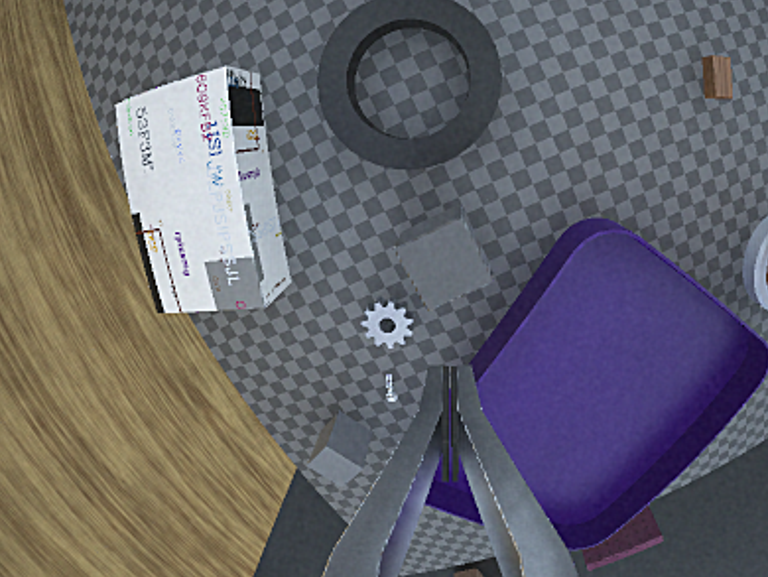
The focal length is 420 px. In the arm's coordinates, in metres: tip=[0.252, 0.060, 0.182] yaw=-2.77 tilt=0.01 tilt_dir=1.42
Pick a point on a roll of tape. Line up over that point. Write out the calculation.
Roll of tape: at (369, 32)
Where the gripper would land: (450, 281)
Error right in the image ≈ -0.049 m
Error up in the image ≈ 0.152 m
Image right, in the arm's axes = (cos(yaw), sin(yaw)) = (cos(-2.77), sin(-2.77)) = (-0.932, -0.363)
Image up, in the arm's axes = (-sin(yaw), cos(yaw)) = (0.363, -0.932)
Move = error right · image right + error up · image up = -0.049 · (-0.932, -0.363) + 0.152 · (0.363, -0.932) = (0.101, -0.124) m
Goal = tip + move = (0.252, 0.060) + (0.101, -0.124) = (0.353, -0.064) m
Length of the move = √(0.101² + (-0.124)²) = 0.160 m
Already lined up (within 0.02 m)? 0.160 ≥ 0.02, so no
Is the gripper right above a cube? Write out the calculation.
Cube: at (444, 258)
Where the gripper would land: (450, 281)
Error right in the image ≈ -0.003 m
Error up in the image ≈ 0.014 m
Image right, in the arm's axes = (cos(yaw), sin(yaw)) = (cos(-2.77), sin(-2.77)) = (-0.932, -0.363)
Image up, in the arm's axes = (-sin(yaw), cos(yaw)) = (0.363, -0.932)
Move = error right · image right + error up · image up = -0.003 · (-0.932, -0.363) + 0.014 · (0.363, -0.932) = (0.008, -0.012) m
Goal = tip + move = (0.252, 0.060) + (0.008, -0.012) = (0.260, 0.048) m
Length of the move = √(0.008² + (-0.012)²) = 0.014 m
Lined up (within 0.02 m)? 0.014 < 0.02, so yes
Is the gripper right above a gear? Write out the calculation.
Gear: at (388, 329)
Where the gripper would land: (450, 281)
Error right in the image ≈ -0.045 m
Error up in the image ≈ -0.052 m
Image right, in the arm's axes = (cos(yaw), sin(yaw)) = (cos(-2.77), sin(-2.77)) = (-0.932, -0.363)
Image up, in the arm's axes = (-sin(yaw), cos(yaw)) = (0.363, -0.932)
Move = error right · image right + error up · image up = -0.045 · (-0.932, -0.363) + (-0.052) · (0.363, -0.932) = (0.023, 0.065) m
Goal = tip + move = (0.252, 0.060) + (0.023, 0.065) = (0.275, 0.125) m
Length of the move = √(0.023² + 0.065²) = 0.069 m
Lined up (within 0.02 m)? 0.069 ≥ 0.02, so no
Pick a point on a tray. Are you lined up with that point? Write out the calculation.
Tray: at (607, 381)
Where the gripper would land: (450, 281)
Error right in the image ≈ 0.131 m
Error up in the image ≈ -0.106 m
Image right, in the arm's axes = (cos(yaw), sin(yaw)) = (cos(-2.77), sin(-2.77)) = (-0.932, -0.363)
Image up, in the arm's axes = (-sin(yaw), cos(yaw)) = (0.363, -0.932)
Move = error right · image right + error up · image up = 0.131 · (-0.932, -0.363) + (-0.106) · (0.363, -0.932) = (-0.161, 0.051) m
Goal = tip + move = (0.252, 0.060) + (-0.161, 0.051) = (0.091, 0.111) m
Length of the move = √((-0.161)² + 0.051²) = 0.169 m
Lined up (within 0.02 m)? 0.169 ≥ 0.02, so no
